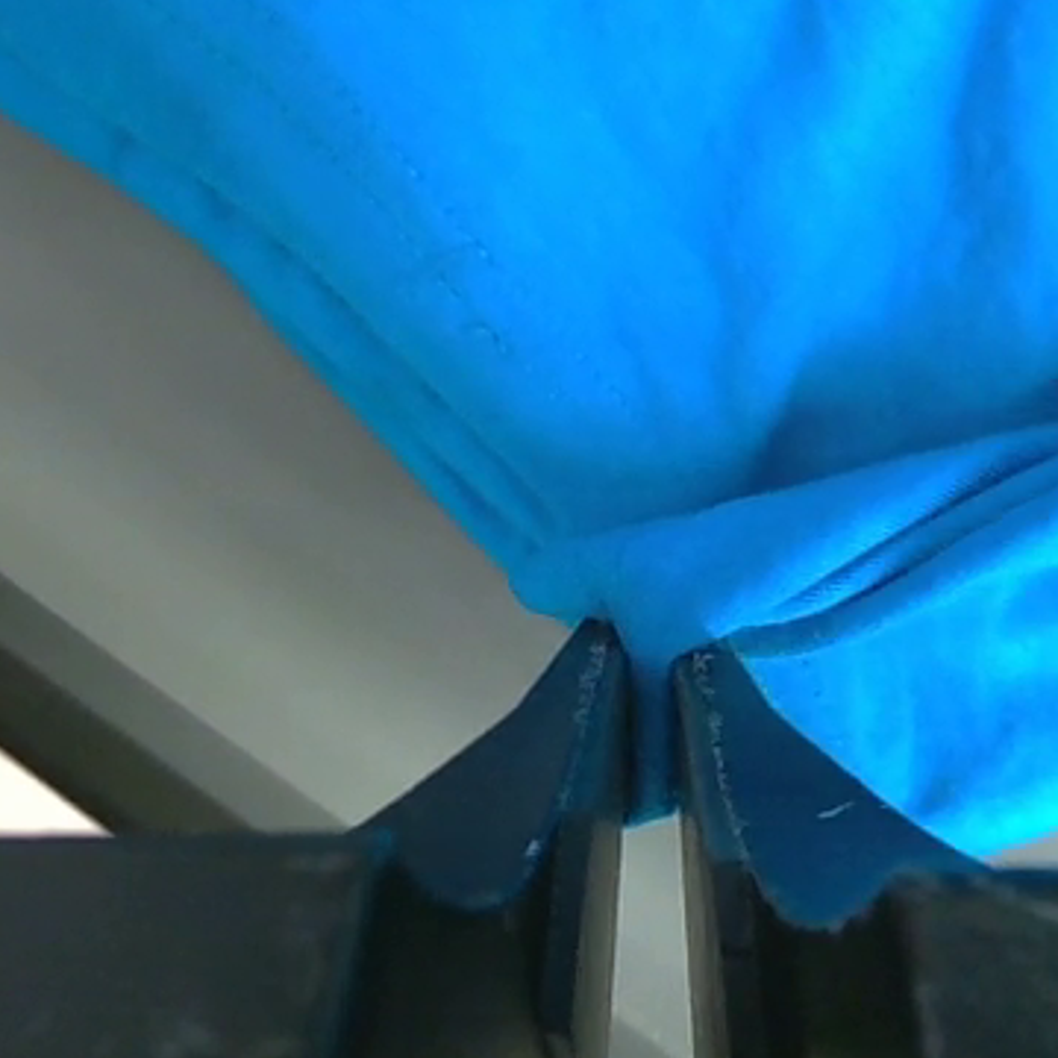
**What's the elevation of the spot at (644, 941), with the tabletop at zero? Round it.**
0 cm

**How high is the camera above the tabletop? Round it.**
14 cm

